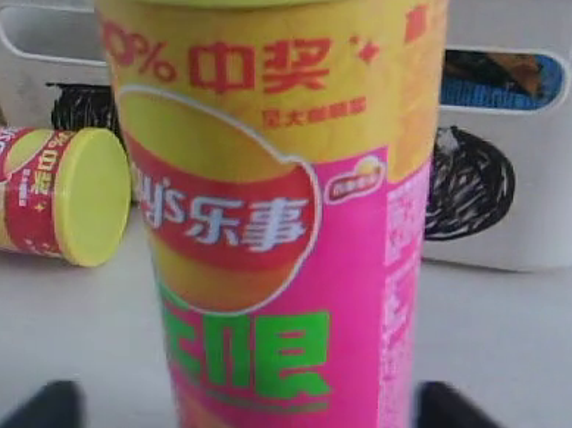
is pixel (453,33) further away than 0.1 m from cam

Yes

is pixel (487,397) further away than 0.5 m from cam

No

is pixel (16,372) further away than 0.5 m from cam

No

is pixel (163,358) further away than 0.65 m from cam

No

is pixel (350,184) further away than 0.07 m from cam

Yes

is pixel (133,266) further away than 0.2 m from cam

Yes

